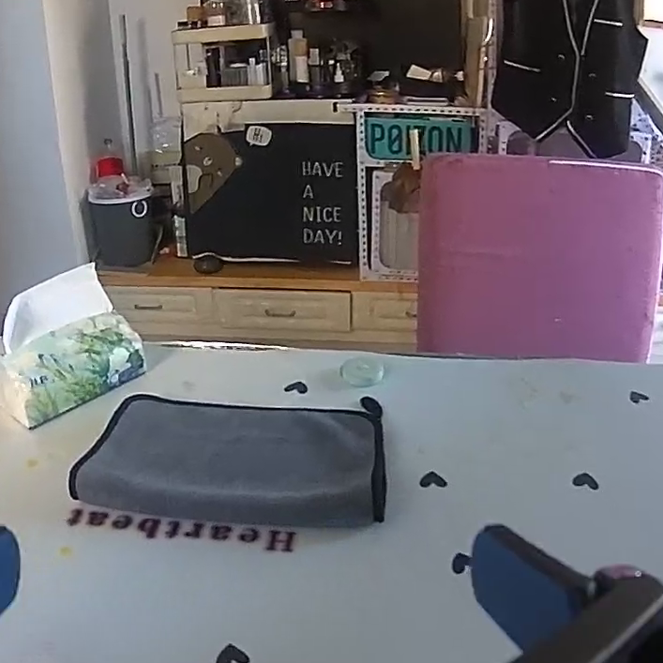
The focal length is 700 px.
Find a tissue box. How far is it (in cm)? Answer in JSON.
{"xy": [82, 357], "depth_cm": 81.7}
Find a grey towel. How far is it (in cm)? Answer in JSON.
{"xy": [218, 463], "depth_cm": 70.9}
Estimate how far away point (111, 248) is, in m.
2.58
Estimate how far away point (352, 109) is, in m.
2.11
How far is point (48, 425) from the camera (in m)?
0.80
